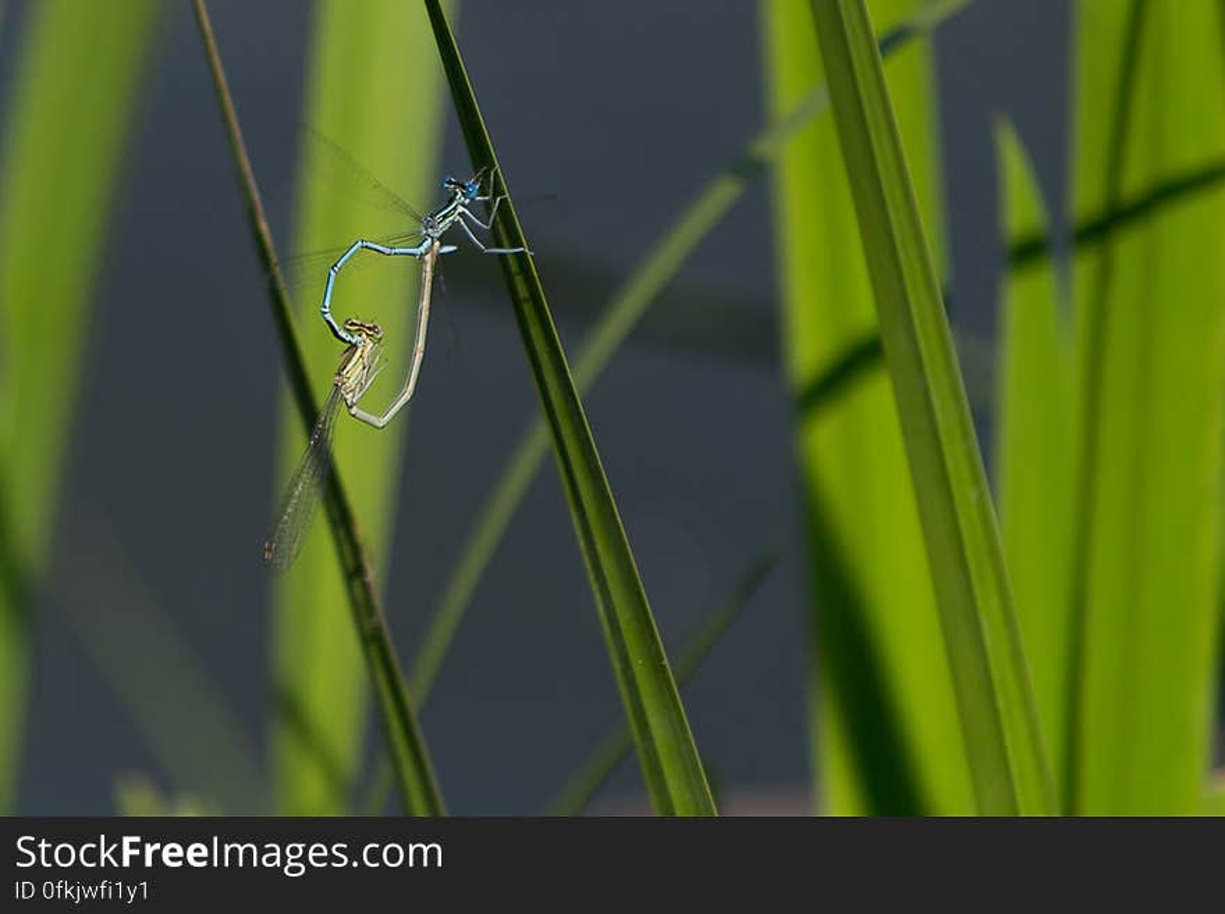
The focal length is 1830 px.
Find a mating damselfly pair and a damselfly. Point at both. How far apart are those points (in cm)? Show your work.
Mating damselfly pair: at (372, 347), depth ≈ 23.4 cm
Damselfly: at (319, 444), depth ≈ 21.6 cm
Gap across the image ≈ 1.3 cm
Depth gap = 23.4 - 21.6 = 1.8 cm
Distance = sqrt(gap across the image^2 + depth gap^2) = sqrt(1.3^2 + 1.8^2) = 2.2 cm
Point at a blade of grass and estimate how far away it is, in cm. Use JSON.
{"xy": [1034, 445], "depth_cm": 24.1}
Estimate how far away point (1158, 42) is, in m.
0.23
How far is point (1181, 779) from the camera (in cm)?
22.6
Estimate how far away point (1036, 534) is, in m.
0.24
